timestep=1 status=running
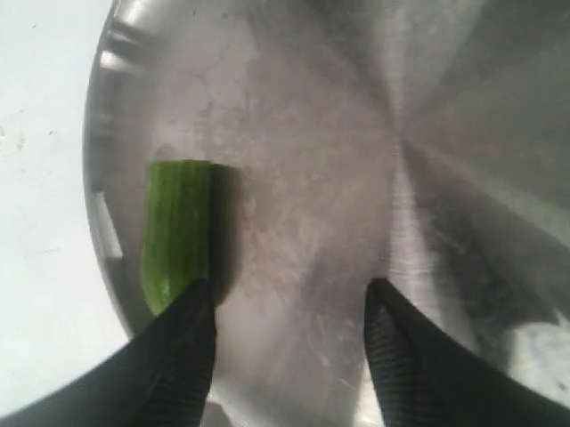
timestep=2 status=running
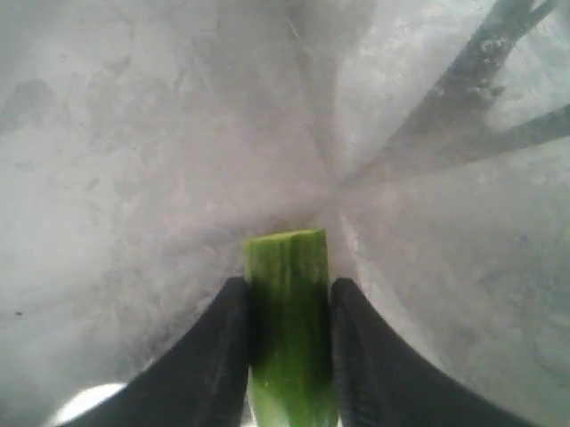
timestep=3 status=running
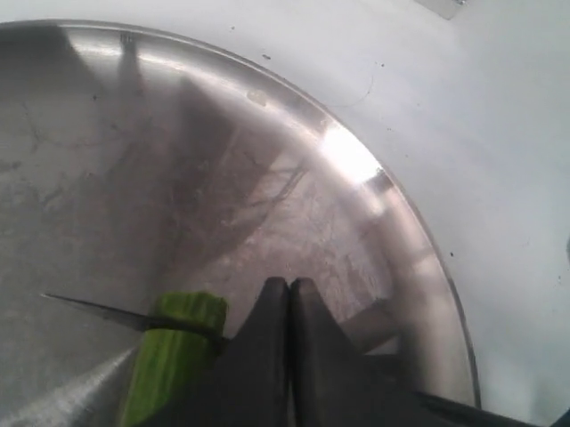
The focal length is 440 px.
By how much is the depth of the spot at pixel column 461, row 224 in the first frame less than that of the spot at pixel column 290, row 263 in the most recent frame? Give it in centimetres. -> 3.2
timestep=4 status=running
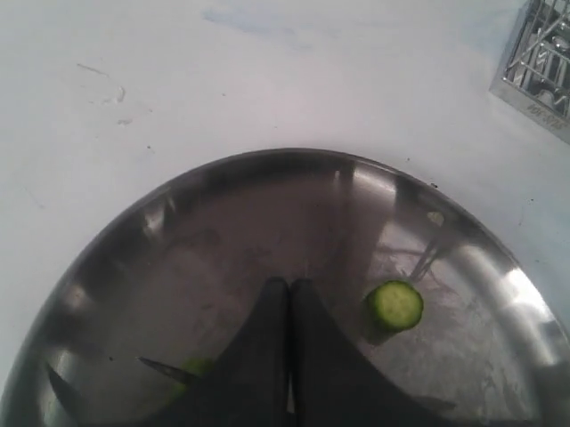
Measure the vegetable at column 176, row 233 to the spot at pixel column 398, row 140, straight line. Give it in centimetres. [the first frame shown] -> 8.9
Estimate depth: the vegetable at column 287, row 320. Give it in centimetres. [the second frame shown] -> 10.3
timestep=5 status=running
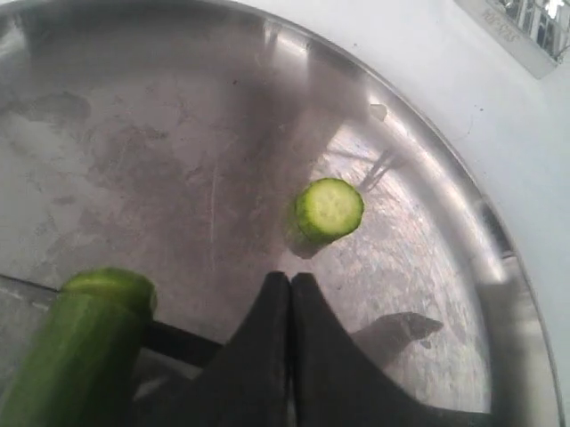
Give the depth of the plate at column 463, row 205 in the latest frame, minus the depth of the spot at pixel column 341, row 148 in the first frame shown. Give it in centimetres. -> 2.7
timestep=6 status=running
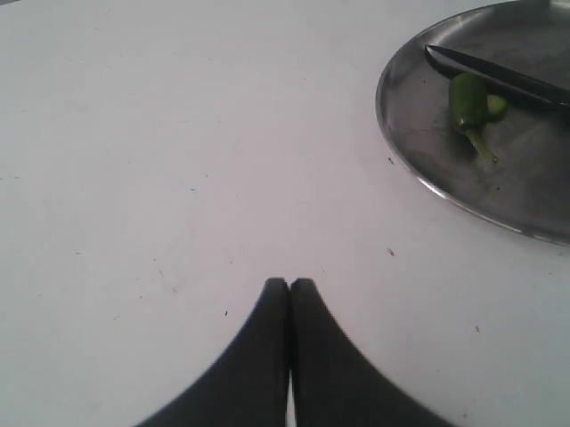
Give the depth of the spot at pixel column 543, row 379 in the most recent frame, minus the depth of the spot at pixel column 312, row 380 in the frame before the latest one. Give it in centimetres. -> 11.8
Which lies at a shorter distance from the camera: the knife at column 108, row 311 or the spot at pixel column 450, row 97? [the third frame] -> knife at column 108, row 311
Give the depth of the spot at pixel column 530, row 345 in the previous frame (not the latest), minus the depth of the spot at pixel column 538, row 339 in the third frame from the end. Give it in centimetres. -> -5.7
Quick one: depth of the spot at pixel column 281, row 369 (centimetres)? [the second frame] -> 10.1
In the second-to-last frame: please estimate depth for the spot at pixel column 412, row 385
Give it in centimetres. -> 15.6
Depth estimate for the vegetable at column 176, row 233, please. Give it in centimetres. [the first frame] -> 16.2
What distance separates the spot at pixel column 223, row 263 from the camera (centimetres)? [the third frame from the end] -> 21.1
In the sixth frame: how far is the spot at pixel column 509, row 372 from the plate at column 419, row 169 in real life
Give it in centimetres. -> 12.9
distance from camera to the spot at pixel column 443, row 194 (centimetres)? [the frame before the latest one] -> 19.7
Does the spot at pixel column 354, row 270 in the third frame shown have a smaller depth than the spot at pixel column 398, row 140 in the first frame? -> no
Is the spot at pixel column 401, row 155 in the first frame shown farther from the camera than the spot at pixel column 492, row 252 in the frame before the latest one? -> no
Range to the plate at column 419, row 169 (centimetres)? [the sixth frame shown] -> 28.1
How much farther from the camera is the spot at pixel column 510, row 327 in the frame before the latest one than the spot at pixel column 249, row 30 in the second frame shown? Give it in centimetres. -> 3.2
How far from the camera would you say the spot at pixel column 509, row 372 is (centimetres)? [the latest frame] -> 19.4
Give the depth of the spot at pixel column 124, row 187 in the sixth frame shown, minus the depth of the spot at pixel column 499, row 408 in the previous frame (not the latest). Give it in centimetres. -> 14.8
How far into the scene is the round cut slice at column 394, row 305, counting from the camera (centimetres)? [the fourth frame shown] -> 21.5
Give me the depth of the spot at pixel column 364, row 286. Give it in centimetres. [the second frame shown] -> 14.7
